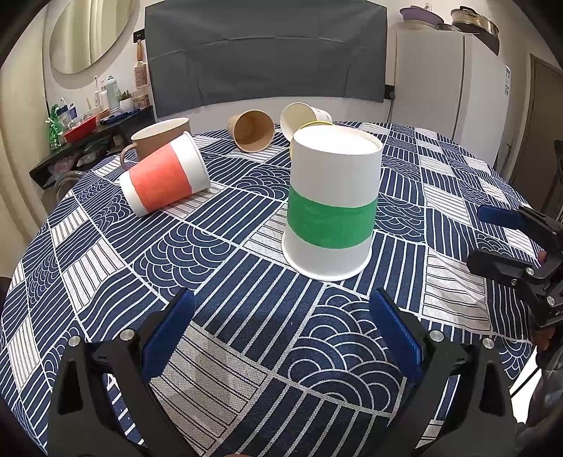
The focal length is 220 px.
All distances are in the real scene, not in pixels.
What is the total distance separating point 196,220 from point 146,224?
6.1cm

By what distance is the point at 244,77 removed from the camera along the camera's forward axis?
774 millimetres

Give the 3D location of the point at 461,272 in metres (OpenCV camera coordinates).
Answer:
(0.167, 0.040, 0.145)

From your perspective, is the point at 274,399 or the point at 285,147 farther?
the point at 285,147

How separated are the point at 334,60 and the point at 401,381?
114.1cm

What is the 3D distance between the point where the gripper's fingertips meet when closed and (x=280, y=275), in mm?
26

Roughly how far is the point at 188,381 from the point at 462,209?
0.34m

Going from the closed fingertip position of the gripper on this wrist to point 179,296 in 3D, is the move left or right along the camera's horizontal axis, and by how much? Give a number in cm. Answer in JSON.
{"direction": "left", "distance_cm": 4.9}

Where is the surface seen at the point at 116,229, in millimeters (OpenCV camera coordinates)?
(-187, 0, 196)

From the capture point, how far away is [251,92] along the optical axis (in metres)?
0.83

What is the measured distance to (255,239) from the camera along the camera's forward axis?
0.602 ft

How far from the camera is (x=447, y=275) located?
0.14m

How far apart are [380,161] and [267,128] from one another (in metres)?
0.27

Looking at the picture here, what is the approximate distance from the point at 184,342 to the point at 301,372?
7.4 centimetres

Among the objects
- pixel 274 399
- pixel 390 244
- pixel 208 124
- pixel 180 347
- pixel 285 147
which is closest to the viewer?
pixel 274 399

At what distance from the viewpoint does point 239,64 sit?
72.8 cm

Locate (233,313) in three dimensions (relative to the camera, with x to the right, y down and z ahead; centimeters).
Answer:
(-3.1, 5.5, 13.2)

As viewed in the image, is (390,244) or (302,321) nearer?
(302,321)

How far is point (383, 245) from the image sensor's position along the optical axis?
17.6 cm

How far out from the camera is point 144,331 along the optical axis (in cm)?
6.6

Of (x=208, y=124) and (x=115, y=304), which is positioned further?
(x=208, y=124)

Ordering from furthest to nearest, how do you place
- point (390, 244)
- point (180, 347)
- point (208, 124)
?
1. point (208, 124)
2. point (390, 244)
3. point (180, 347)

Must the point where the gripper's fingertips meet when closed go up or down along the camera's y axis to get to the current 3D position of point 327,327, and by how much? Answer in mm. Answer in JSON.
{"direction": "down", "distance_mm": 27}

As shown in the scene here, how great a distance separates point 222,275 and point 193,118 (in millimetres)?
960

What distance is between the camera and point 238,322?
0.13m

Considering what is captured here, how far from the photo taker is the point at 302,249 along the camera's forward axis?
0.15m

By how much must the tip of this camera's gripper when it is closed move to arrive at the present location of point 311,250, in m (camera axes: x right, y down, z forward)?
(0.021, -0.021, 0.011)
